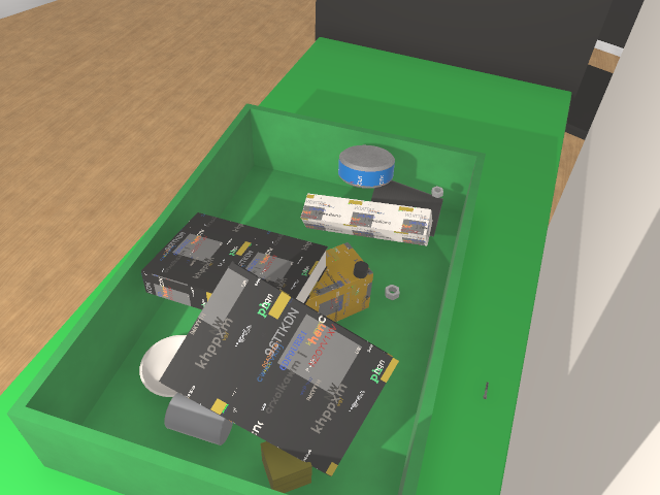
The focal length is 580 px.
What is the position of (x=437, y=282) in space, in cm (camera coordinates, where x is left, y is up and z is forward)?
(-16.1, -5.2, 87.4)

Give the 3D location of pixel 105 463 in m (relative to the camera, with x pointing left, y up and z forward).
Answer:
(0.225, -0.217, 0.587)

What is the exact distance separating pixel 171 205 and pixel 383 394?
1.235 ft

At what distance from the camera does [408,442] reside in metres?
0.694

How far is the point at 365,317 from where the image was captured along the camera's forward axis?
822mm

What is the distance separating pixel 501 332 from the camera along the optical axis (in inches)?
32.15

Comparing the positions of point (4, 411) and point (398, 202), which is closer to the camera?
point (4, 411)

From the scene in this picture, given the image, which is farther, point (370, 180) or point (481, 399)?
point (370, 180)

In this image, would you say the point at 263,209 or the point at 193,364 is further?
the point at 263,209

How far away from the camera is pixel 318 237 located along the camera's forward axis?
92.9 centimetres

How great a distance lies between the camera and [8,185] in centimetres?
218.3

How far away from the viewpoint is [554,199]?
225.2 cm

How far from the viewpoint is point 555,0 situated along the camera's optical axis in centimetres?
117.3

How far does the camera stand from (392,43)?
1.361 meters

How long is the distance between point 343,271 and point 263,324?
0.191 metres

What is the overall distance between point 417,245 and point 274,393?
0.395m

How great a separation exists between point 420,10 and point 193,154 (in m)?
1.318
